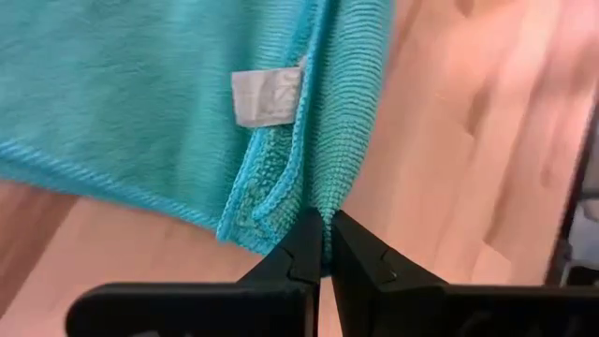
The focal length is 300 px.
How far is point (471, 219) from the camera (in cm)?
20.2
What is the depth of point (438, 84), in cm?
18.2
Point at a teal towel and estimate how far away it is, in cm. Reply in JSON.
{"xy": [122, 134], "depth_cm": 10.4}
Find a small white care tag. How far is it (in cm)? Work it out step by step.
Pixel: (267, 90)
Edges: (234, 100), (298, 95)
Span in pixels = √((298 - 234)² + (100 - 95)²) = 64 px
Real span ≈ 2.4 cm
Distance = focal length × real span / span in pixels = 300 × 2.4 / 64 = 11.2 cm
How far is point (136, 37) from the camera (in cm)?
10.6
